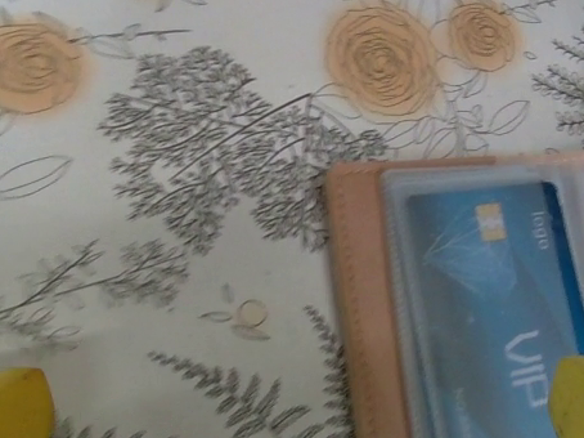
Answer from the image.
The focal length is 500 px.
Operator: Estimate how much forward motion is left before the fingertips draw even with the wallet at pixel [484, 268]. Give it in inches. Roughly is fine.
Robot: 2 in
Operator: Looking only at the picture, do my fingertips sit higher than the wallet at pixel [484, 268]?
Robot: no
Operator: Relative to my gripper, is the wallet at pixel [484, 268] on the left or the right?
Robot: right
